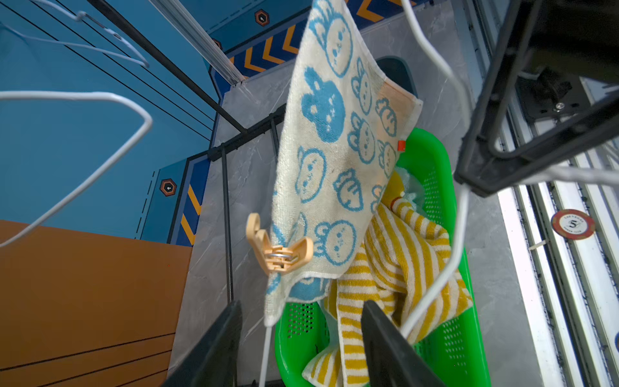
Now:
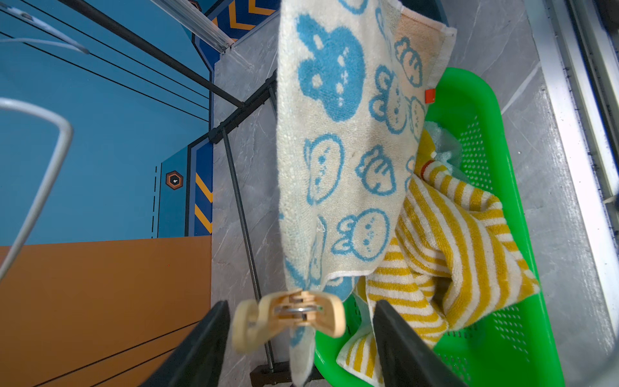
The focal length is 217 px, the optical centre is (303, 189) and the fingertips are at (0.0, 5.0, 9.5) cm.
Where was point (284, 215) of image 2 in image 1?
[278, 191]
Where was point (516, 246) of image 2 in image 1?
[457, 268]
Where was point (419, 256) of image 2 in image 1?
[383, 271]
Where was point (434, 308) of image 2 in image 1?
[394, 322]
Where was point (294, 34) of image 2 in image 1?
[302, 77]
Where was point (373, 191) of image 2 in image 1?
[345, 205]
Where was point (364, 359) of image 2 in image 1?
[328, 372]
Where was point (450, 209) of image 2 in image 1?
[410, 234]
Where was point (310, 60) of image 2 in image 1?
[311, 94]
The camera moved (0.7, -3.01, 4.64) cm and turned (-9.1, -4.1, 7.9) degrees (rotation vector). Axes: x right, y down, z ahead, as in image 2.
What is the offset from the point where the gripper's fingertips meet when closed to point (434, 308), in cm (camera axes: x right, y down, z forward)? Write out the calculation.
Match in image 1: (394, 322)
Lens distortion: small
Corrected for the turn = (394, 322) rotated by (9.1, 4.1, -7.9) degrees = (420, 268)
Parallax in y = 268 - 308 = -40 px
Pixels from centre = 268 - 189 = 79 px
Depth = (focal length * move down - pixels from centre * move ahead) / parallax = (217 * (-3.01) - 79 * 4.64) / (-40) = (-653.17 - 366.56) / (-40) = -1019.73 / (-40) = 25.5 cm
Right of the camera ≈ 15.5 cm
Down from the camera ≈ 13.0 cm
From the fingertips = (right, down, depth) - fingertips = (15.5, 13.0, 25.5) - (0.0, 5.0, 9.5) = (15.5, 8.0, 16.0) cm
Would closing now pinch that exact spot? no
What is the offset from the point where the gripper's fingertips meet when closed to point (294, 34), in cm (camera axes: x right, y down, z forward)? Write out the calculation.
Match in image 1: (302, 77)
Lens distortion: small, but non-square pixels can throw off triangulation
Depth ≈ 9.7 cm
Right of the camera ≈ -0.4 cm
Down from the camera ≈ -6.5 cm
From the fingertips = (right, down, depth) - fingertips = (-0.4, -6.5, 9.7) - (0.0, 5.0, 9.5) = (-0.4, -11.5, 0.2) cm
Would closing now pinch that exact spot? no
